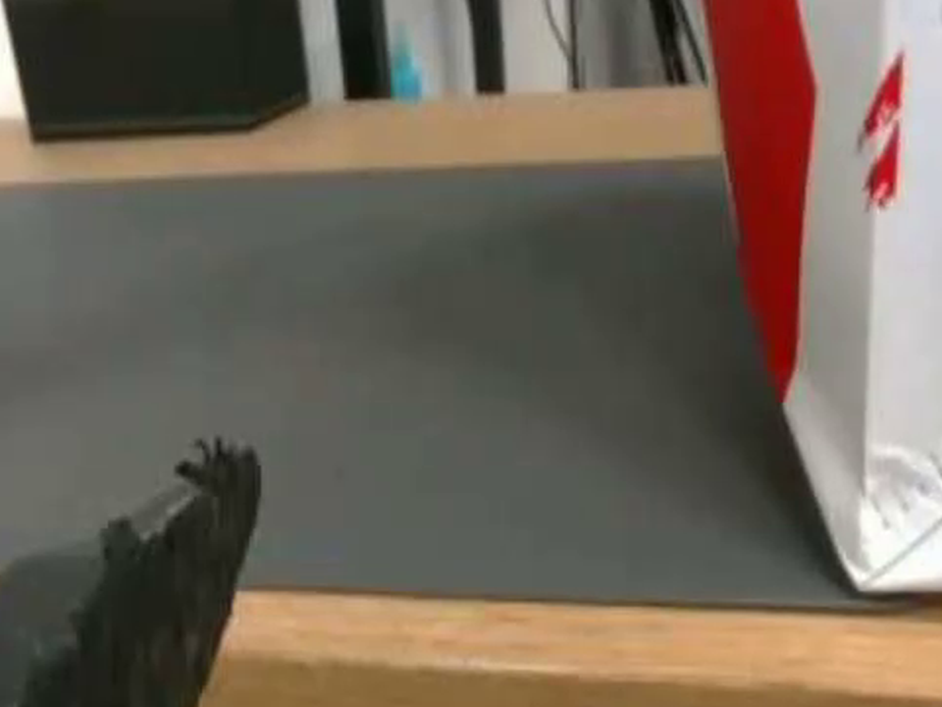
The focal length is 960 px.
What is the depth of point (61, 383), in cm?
39.1
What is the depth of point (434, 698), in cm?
25.5
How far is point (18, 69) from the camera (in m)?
0.776
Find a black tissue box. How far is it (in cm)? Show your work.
Location: (177, 46)
Endpoints: (16, 65), (303, 39)
Span in the image = √((303 − 16)² + (65 − 39)²) = 288 px
Physical span ≈ 22.9 cm
Depth = focal length × physical span / span in the image = 960 × 22.9 / 288 = 76.3 cm
